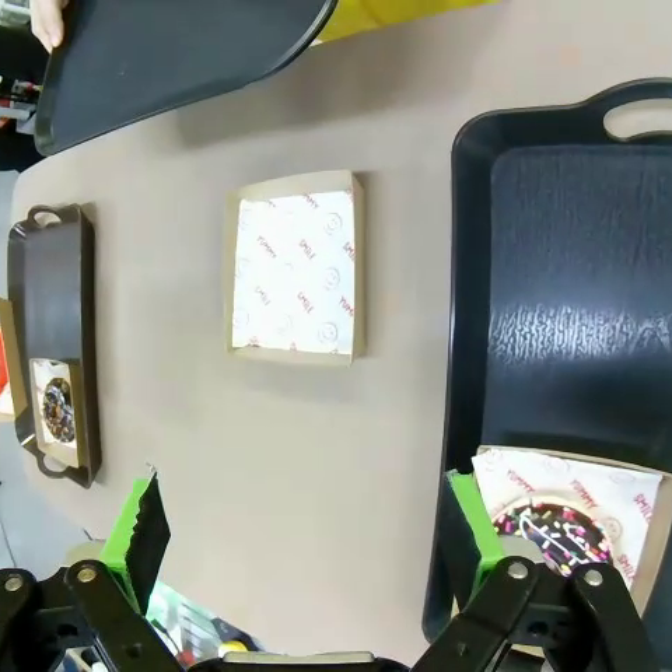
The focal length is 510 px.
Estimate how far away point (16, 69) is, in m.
1.667
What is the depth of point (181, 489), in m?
0.556
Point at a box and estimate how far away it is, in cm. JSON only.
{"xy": [294, 248], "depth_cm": 42.1}
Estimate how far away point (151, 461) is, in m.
0.586
